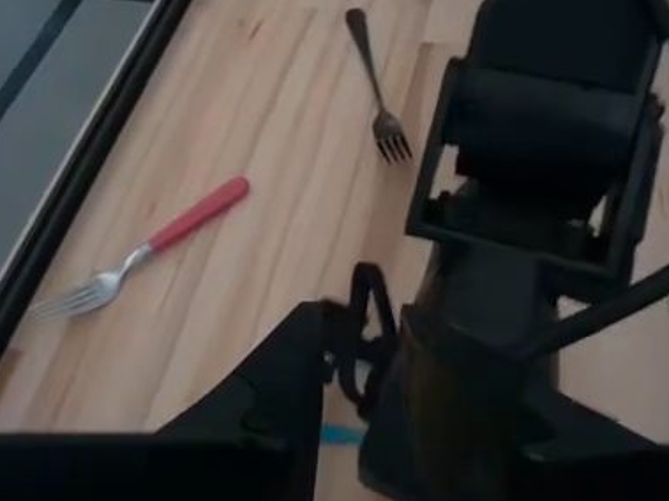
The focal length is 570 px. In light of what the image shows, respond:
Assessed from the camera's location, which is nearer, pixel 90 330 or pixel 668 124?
pixel 90 330

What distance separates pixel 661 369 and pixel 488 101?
0.28 metres

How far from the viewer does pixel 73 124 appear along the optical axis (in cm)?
162.4

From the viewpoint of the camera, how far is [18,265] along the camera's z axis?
45.1 cm

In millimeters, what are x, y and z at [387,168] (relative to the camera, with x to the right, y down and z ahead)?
(44, -69, 483)

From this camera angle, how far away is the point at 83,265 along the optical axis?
466 mm

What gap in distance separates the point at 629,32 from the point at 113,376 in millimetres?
389

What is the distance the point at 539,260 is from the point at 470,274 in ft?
0.09

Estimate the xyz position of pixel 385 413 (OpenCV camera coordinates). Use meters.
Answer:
(0.025, 0.080, 0.282)

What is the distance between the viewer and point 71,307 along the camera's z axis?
0.45 meters

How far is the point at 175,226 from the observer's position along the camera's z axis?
1.527 feet

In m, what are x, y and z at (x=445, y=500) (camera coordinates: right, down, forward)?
(0.016, 0.036, 0.083)

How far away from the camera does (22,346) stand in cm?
43.8

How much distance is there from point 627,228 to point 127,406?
1.143 ft

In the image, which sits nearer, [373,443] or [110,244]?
[373,443]

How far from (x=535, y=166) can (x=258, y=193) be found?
0.30 metres

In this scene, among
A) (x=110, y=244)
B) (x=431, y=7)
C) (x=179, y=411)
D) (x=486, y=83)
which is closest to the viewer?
(x=486, y=83)

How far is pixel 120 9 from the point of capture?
5.987 feet

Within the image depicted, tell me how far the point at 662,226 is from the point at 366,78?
27.7 centimetres

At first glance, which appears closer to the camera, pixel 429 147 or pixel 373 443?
pixel 429 147

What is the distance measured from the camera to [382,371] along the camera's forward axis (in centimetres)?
32.9

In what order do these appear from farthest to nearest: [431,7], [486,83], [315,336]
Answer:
[431,7] > [486,83] > [315,336]

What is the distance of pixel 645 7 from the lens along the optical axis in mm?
197
